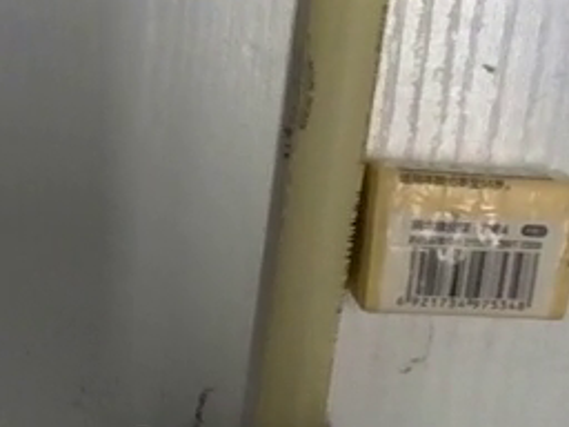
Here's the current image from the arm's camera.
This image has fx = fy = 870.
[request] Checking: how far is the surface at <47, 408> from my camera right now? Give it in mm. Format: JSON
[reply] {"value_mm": 143}
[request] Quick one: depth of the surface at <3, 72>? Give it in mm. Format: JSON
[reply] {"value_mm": 133}
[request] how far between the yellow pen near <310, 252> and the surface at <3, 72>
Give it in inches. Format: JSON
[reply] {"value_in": 2.1}
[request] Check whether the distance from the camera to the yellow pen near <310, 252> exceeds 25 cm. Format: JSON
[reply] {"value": false}
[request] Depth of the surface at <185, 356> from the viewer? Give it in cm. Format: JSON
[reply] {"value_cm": 14.3}
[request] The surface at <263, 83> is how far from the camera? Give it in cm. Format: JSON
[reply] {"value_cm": 13.7}
